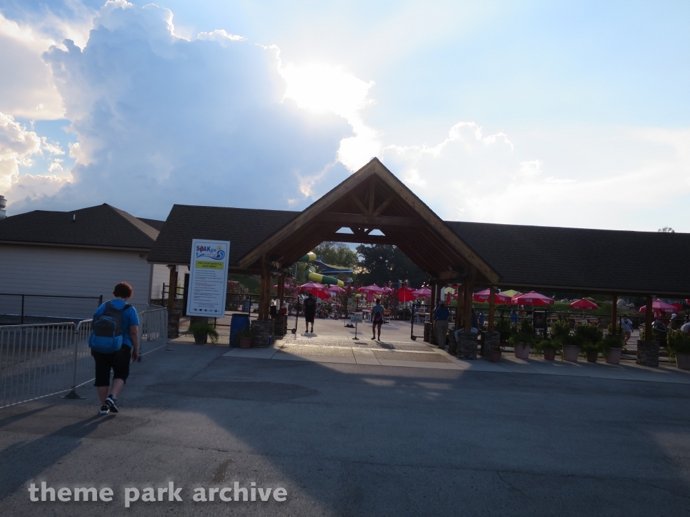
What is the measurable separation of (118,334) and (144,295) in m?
15.0

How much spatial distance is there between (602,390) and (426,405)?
5.13 meters

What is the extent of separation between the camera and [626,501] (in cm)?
525

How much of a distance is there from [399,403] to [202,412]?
330 cm

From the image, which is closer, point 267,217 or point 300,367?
point 300,367

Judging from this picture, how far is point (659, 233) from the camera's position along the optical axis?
2212cm

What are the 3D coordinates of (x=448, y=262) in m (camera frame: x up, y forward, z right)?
(-0.13, 18.30, 3.53)

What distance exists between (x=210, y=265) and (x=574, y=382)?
1037 centimetres

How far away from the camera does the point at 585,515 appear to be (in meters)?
4.86

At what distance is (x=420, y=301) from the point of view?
4741cm

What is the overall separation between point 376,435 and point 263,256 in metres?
9.80

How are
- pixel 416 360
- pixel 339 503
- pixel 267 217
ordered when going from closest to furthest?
1. pixel 339 503
2. pixel 416 360
3. pixel 267 217

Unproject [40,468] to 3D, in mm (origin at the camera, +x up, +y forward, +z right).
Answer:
(-2054, 5242, -2984)

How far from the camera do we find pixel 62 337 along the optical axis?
347 inches

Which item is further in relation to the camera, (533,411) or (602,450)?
(533,411)

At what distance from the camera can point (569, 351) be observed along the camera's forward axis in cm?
1733

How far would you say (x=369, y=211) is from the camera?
1566 centimetres

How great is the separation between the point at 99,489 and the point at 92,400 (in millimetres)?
3889

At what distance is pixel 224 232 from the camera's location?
19391mm

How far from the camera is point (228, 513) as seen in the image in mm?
4488

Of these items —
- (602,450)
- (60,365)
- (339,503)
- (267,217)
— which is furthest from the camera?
(267,217)

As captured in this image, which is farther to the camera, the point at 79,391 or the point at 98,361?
the point at 79,391

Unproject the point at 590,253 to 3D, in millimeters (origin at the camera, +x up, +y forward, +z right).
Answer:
(188, 19922, 9134)
